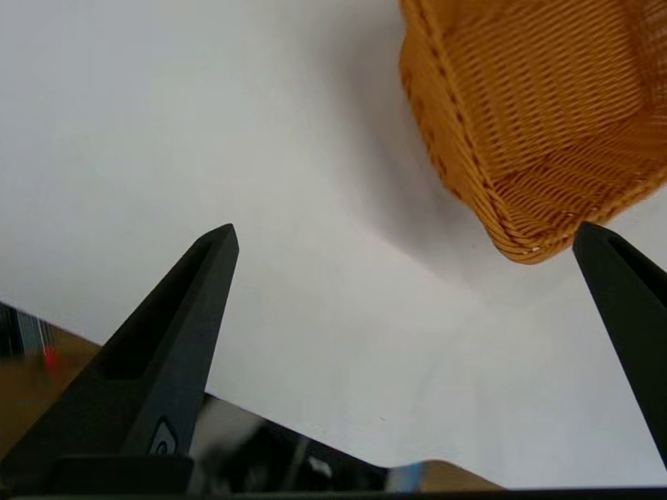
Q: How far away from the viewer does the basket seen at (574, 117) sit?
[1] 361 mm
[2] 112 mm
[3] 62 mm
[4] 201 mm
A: [1]
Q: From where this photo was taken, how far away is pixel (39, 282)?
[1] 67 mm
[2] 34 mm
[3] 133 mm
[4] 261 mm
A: [4]
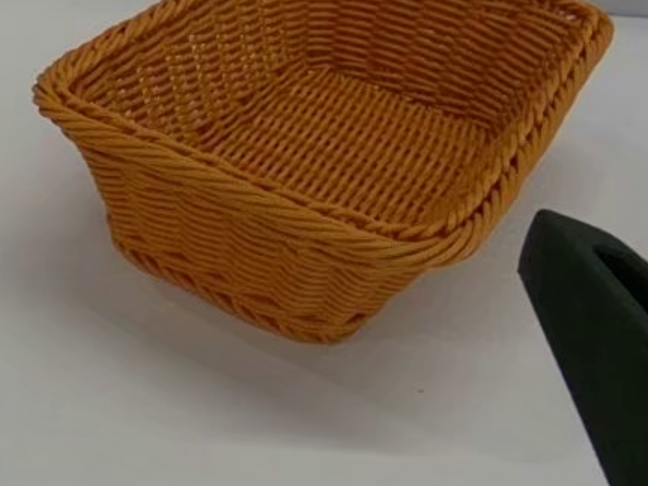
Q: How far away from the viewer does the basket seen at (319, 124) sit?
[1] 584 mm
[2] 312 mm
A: [1]
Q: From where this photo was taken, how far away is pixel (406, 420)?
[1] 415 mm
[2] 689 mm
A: [1]
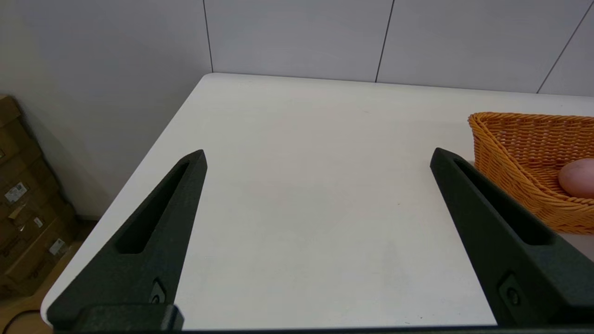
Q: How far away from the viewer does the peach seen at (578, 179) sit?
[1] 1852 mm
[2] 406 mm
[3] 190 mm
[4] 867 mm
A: [2]
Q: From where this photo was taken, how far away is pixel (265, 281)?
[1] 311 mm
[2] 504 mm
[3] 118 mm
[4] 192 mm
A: [1]
